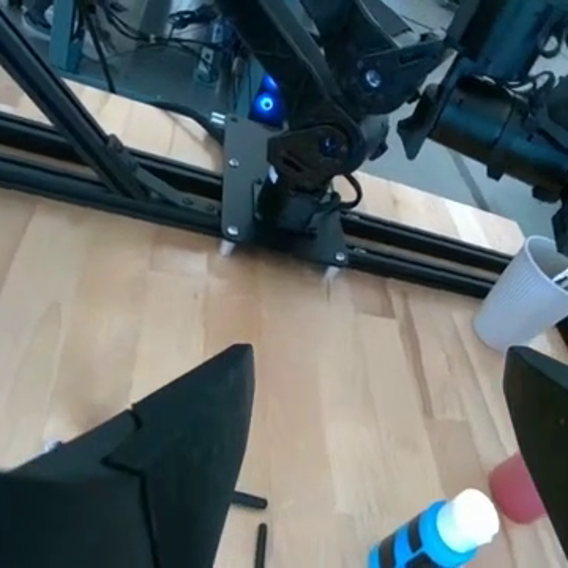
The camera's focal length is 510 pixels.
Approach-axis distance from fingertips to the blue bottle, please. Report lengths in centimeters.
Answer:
11.5
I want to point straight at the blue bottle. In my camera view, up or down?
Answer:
down
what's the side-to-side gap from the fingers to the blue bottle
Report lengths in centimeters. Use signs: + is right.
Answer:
4.5
